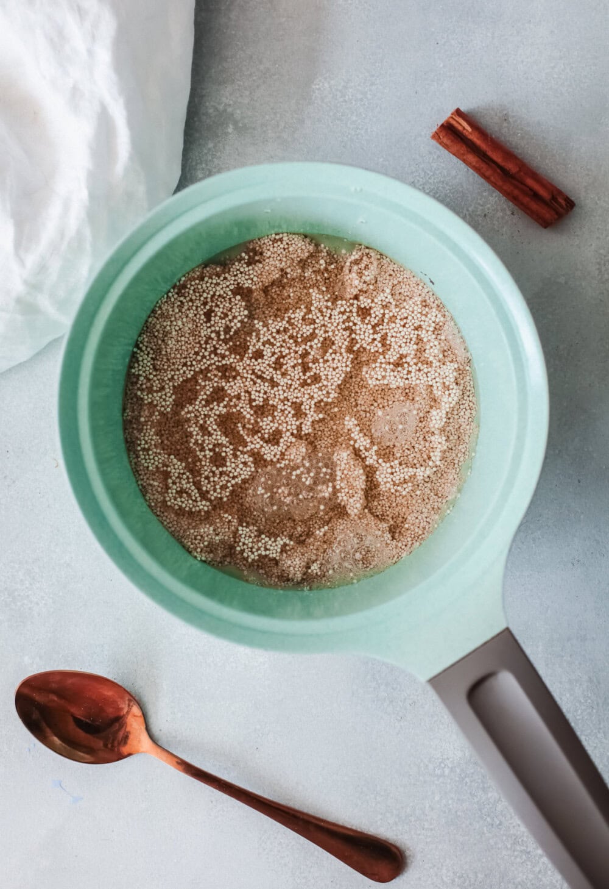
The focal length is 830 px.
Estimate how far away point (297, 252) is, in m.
0.331
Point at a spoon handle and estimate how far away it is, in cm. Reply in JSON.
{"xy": [306, 824], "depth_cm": 35.1}
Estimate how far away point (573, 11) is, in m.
0.340
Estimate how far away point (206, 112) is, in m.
0.342
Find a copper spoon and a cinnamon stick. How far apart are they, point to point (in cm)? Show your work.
Copper spoon: at (124, 735), depth ≈ 35.4 cm
Cinnamon stick: at (502, 169), depth ≈ 33.2 cm
Gap in the image plane ≈ 28.0 cm
Depth gap = 35.4 − 33.2 = 2.2 cm
Distance = √(gap in the image plane² + depth gap²) = √(28.0² + 2.2²) = 28.1 cm
